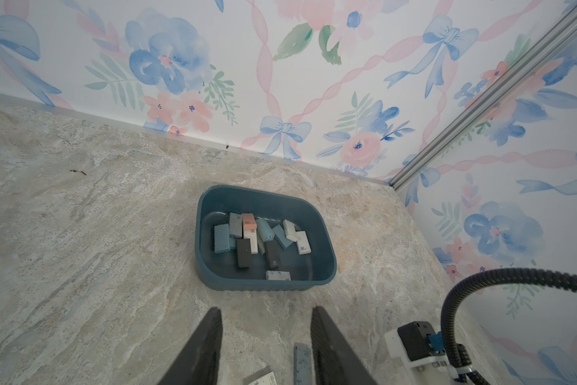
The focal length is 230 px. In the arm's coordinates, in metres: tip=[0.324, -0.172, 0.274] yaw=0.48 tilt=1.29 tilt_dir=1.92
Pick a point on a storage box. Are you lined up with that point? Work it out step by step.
Storage box: pixel (263, 284)
Where the gripper would land if lowered vertically: below the picture
Offset right in the picture ≈ 0.077 m
Offset up in the picture ≈ 0.104 m
Picture right, in the arm's axes = (cos(yaw), sin(yaw)) = (cos(0.48), sin(0.48)) = (0.887, 0.462)
Picture up, in the arm's axes = (-sin(yaw), cos(yaw)) = (-0.462, 0.887)
Move = offset right × picture right + offset up × picture up = 0.077 × (0.887, 0.462) + 0.104 × (-0.462, 0.887) = (0.020, 0.128) m
New position = tip + move = (0.324, -0.172) + (0.020, 0.128) = (0.344, -0.044) m
Distance to move = √(0.020² + 0.128²) = 0.130 m
Lined up (within 0.02 m)? 0.130 ≥ 0.02, so no
